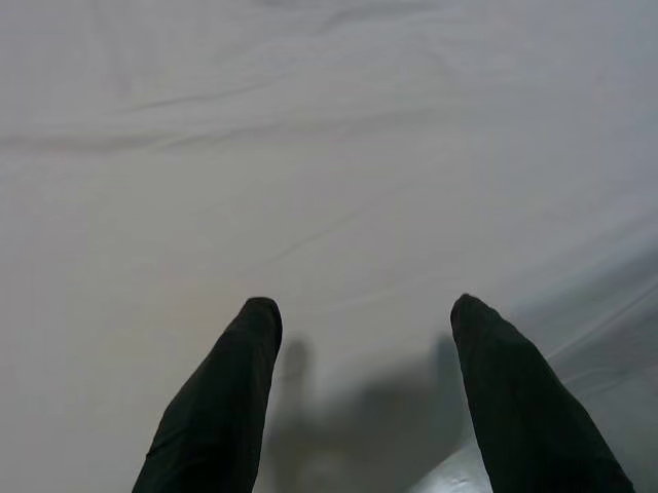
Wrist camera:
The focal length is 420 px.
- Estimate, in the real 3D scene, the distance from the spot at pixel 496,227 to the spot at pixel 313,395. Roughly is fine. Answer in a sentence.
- The 3D distance between the spot at pixel 496,227 and the spot at pixel 313,395 comes to 11 cm.
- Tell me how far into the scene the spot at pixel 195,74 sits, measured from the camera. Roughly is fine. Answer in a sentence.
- The photo places the spot at pixel 195,74 at a depth of 27 cm.
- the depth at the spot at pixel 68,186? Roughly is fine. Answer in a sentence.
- The distance between the lens and the spot at pixel 68,186 is 25 cm.
